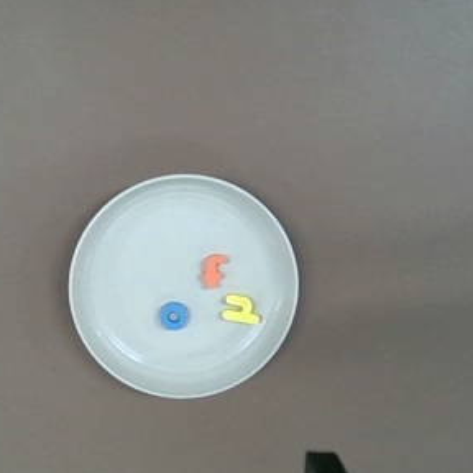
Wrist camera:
From the image, the width of the plate at 184,276 is estimated at twenty centimetres.
The camera sees the plate at 184,276 at a depth of fifty-seven centimetres.
